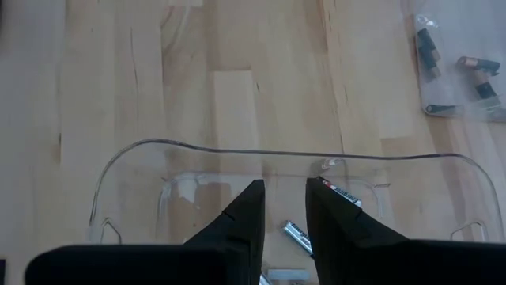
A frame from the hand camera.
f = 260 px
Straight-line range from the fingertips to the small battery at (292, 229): 6 inches.
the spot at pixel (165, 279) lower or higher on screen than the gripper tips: Lower.
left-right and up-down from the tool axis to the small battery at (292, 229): Right: 1 inch and down: 4 inches.
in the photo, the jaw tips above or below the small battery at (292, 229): Above.
